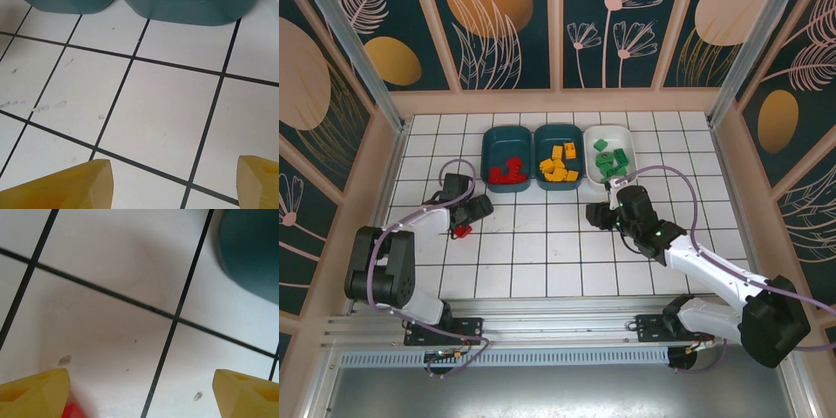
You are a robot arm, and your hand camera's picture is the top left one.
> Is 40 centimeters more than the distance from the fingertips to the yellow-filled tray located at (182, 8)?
yes
